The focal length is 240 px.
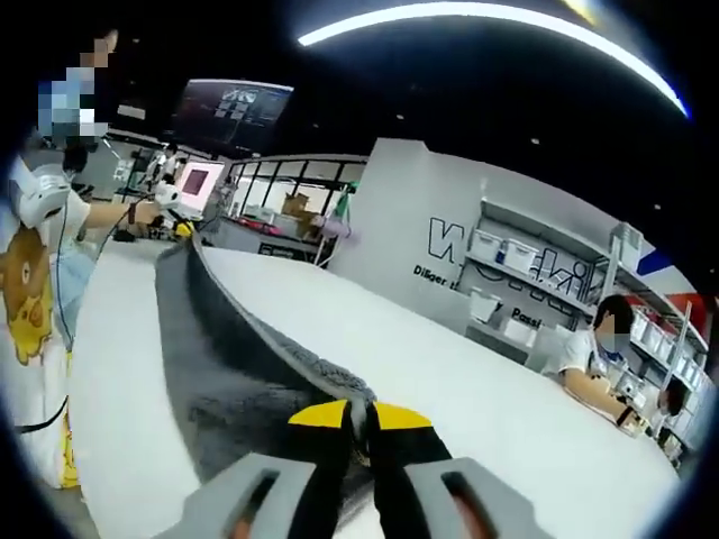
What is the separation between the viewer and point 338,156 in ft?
12.969

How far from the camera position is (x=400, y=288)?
9.360ft

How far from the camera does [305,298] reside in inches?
29.32

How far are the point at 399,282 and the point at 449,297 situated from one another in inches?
51.80

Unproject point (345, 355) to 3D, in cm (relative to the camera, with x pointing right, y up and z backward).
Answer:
(-3.1, -13.9, -46.8)

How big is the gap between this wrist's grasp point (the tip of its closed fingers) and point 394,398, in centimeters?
28.0

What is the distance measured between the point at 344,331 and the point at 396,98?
8.872ft

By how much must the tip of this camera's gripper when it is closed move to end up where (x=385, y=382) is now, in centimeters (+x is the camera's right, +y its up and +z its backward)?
(3.5, -12.2, -28.6)

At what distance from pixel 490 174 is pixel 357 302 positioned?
2.577 metres

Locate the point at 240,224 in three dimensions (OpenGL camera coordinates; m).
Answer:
(-1.393, 0.739, -2.419)

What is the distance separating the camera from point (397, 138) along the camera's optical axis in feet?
9.237

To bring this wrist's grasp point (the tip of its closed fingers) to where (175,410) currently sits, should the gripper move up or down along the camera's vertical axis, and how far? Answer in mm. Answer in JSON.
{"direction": "down", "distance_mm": 67}

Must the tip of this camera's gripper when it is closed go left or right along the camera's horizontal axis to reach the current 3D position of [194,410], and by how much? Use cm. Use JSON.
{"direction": "left", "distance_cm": 17.3}

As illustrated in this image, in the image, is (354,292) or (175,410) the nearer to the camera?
(175,410)

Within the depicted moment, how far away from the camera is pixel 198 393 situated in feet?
0.604

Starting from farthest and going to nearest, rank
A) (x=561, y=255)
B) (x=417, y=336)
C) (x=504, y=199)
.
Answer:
(x=504, y=199), (x=561, y=255), (x=417, y=336)

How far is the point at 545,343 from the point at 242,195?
6819mm

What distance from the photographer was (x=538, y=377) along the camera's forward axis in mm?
730

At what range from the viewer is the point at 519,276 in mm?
1672

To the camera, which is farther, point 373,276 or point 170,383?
point 373,276

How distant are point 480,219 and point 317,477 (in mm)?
2805

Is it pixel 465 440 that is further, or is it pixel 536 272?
pixel 536 272

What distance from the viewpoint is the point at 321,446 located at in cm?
6.8

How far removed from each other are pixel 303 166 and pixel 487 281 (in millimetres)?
4209

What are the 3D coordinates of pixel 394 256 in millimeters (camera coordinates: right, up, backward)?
(419, 382, -2873)

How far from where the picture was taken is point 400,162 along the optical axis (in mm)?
2791

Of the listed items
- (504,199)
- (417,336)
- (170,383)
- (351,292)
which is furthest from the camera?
(504,199)
